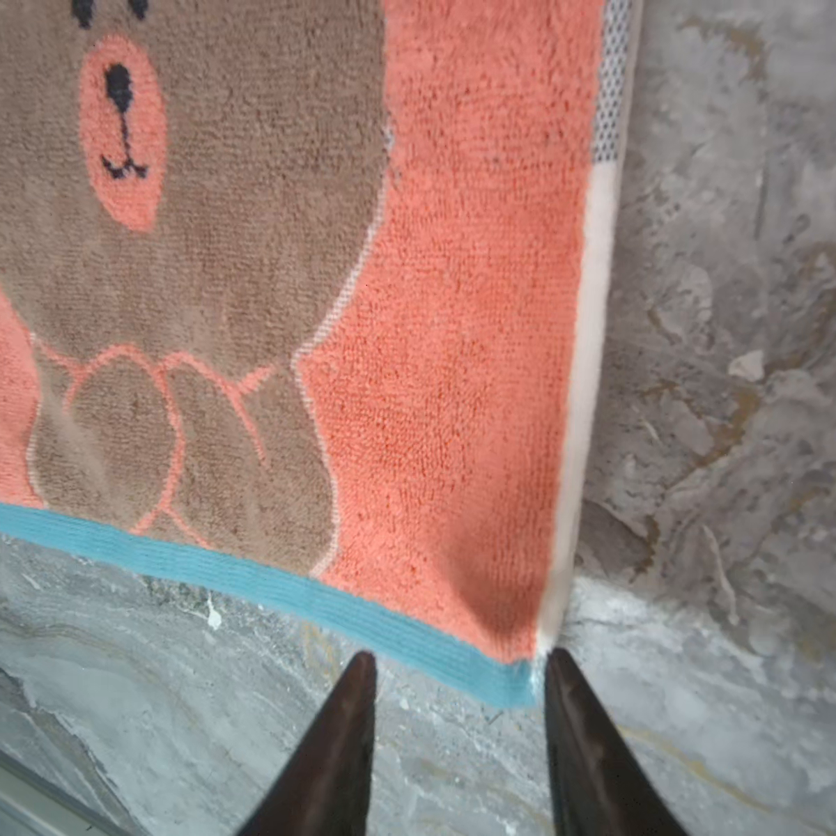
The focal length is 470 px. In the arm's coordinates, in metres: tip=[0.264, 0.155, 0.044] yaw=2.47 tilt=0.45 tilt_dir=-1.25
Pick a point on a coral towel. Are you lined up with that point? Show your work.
Coral towel: pixel (251, 224)
Going straight down, the gripper lands at: (485, 617)
Error right in the picture ~ -0.056 m
Error up in the picture ~ 0.085 m
Picture right, in the arm's axes = (cos(yaw), sin(yaw)) = (cos(2.47), sin(2.47)) = (-0.783, 0.622)
Picture up, in the arm's axes = (-sin(yaw), cos(yaw)) = (-0.622, -0.783)
Move = error right * picture right + error up * picture up = -0.056 * (-0.783, 0.622) + 0.085 * (-0.622, -0.783) = (-0.009, -0.101) m
Target = tip + move = (0.264, 0.155) + (-0.009, -0.101) = (0.255, 0.054) m
Length of the move = sqrt((-0.009)**2 + (-0.101)**2) = 0.101 m
Lined up (within 0.02 m)? 0.101 >= 0.02, so no
